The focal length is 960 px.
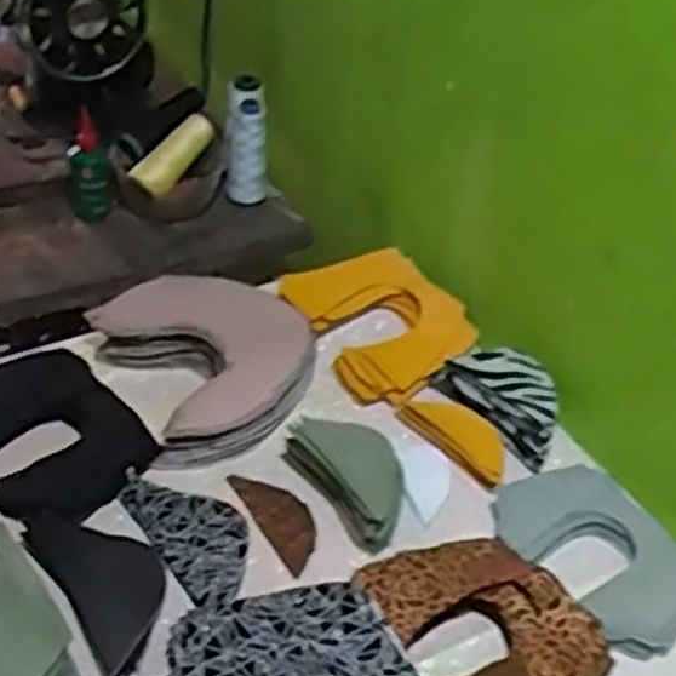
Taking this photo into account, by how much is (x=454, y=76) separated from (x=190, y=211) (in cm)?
33.4

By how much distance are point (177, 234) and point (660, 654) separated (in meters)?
0.623

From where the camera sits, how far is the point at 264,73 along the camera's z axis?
3.658 ft

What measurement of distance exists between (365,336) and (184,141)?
302 mm

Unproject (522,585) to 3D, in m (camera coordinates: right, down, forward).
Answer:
(0.129, 0.174, 0.668)

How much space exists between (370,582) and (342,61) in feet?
1.890

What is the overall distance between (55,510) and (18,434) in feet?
0.334

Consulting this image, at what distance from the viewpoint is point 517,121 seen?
31.55 inches

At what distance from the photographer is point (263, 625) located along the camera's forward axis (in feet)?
2.095

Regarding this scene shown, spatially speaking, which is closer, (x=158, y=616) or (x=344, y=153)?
(x=158, y=616)

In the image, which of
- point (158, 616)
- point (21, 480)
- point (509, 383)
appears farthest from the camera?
point (509, 383)

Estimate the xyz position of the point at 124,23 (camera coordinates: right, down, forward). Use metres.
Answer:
(-0.226, -0.330, 1.021)

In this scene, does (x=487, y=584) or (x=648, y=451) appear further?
(x=648, y=451)

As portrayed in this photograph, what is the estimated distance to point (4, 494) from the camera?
726 mm

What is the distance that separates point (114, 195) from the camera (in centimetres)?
99.8

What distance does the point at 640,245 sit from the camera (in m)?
0.717

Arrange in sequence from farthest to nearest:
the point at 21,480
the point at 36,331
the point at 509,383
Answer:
the point at 36,331 > the point at 509,383 > the point at 21,480

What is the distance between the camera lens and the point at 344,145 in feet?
3.367

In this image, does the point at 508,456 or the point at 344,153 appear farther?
the point at 344,153

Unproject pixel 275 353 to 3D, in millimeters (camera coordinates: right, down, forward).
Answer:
(-54, 14, 825)

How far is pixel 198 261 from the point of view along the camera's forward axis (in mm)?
1008

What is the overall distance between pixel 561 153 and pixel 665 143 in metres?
0.100

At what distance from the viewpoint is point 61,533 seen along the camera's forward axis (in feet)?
2.316
